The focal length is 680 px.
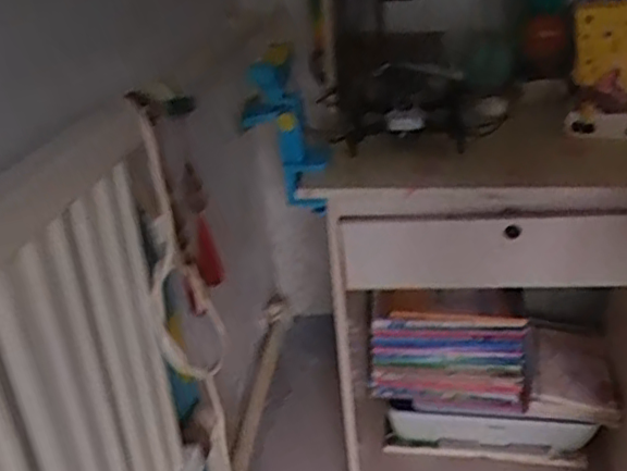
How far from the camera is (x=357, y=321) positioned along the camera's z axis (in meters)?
1.32

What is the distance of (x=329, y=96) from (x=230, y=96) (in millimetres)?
182

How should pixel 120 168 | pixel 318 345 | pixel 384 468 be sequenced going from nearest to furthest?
pixel 120 168 < pixel 384 468 < pixel 318 345

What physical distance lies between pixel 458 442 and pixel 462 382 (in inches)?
7.45

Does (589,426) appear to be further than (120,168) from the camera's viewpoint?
Yes

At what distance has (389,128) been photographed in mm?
1031

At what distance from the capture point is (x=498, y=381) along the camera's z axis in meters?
1.33

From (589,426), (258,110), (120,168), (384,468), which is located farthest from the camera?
(384,468)

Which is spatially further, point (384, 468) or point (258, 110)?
point (384, 468)

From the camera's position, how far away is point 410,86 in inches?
46.09

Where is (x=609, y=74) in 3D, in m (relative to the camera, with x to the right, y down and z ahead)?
(0.436, -0.238, 1.001)

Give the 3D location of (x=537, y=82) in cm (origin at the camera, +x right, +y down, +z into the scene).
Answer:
(37.6, -25.8, 114.0)

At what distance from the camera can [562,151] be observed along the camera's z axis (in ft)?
3.39

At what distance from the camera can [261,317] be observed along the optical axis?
1.51m

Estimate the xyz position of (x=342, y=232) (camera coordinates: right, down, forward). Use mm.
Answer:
(43, -5, 1017)

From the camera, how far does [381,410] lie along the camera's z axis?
1518 mm

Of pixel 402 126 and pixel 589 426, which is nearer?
pixel 402 126

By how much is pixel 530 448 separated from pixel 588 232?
59.1 centimetres

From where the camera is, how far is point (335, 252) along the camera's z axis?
1072 mm

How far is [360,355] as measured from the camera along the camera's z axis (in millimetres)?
1350

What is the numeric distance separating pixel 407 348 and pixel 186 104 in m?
0.73

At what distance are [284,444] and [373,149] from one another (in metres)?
0.79

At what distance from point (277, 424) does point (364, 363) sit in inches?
12.91
